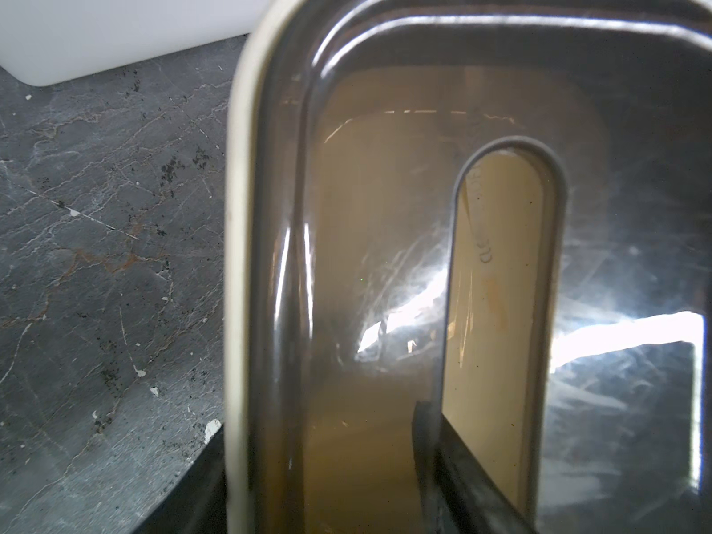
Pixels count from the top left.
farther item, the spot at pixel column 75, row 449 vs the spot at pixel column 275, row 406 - The spot at pixel column 75, row 449
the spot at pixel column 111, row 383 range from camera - 16.1 centimetres
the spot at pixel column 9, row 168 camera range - 15.4 centimetres
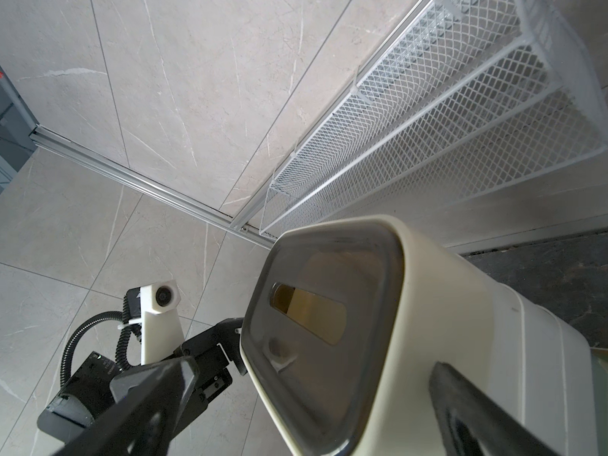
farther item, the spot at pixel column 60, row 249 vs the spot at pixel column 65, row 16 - The spot at pixel column 60, row 249
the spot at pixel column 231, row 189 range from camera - 64.9 centimetres
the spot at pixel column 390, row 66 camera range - 25.8 centimetres
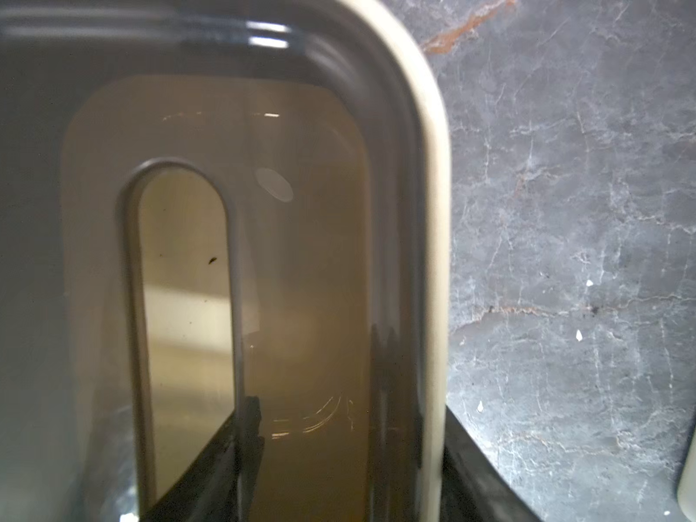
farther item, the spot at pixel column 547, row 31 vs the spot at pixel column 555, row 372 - The spot at pixel column 555, row 372
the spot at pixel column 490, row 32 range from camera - 12.3 centimetres
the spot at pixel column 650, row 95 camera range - 13.2 centimetres
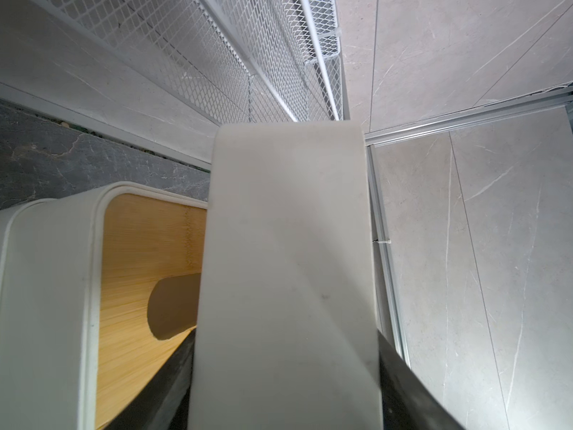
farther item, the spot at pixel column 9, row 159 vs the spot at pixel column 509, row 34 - The spot at pixel column 509, row 34
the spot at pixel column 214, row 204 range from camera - 8.2 centimetres
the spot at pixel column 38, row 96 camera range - 34.6 centimetres
